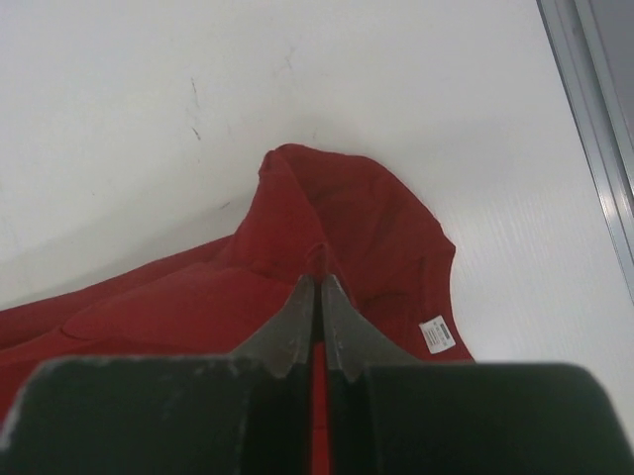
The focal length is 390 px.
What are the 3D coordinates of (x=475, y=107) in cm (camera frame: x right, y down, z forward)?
(12.2, -10.5, 29.7)

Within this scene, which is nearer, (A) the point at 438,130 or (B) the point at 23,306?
(A) the point at 438,130

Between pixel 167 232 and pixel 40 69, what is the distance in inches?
7.98

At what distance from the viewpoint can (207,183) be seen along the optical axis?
0.337m

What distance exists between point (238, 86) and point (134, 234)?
0.529 ft

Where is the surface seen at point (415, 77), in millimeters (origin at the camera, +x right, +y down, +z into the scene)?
(77, -131, 305)

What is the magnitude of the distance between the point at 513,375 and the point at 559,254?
0.304 meters

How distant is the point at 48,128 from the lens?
0.363 meters

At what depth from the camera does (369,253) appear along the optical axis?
1.015 ft

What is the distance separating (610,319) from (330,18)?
1.050ft

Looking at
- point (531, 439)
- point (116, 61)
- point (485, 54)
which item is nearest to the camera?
point (531, 439)

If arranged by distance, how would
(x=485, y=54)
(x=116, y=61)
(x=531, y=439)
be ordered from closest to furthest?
1. (x=531, y=439)
2. (x=485, y=54)
3. (x=116, y=61)

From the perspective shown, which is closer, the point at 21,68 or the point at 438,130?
the point at 438,130

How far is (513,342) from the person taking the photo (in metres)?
0.295

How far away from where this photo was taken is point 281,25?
0.322 meters

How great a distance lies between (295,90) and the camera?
0.322 metres

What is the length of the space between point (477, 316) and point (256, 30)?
298 millimetres

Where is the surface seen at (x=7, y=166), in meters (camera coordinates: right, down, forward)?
(-0.302, -0.074, 0.372)

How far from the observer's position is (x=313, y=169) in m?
0.310

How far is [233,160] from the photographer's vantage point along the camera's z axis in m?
0.332

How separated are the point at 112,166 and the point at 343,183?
8.42 inches

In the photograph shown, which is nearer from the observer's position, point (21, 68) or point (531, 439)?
point (531, 439)

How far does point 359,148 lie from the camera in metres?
0.313
